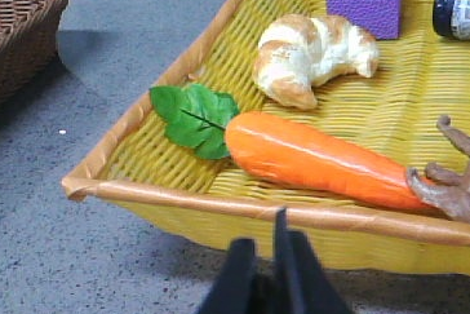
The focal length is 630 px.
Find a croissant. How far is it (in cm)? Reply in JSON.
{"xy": [306, 51], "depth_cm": 47.2}
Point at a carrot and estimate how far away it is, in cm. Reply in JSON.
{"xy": [286, 151], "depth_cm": 37.6}
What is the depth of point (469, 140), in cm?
35.6
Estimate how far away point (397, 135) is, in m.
0.429
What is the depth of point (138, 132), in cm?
37.9
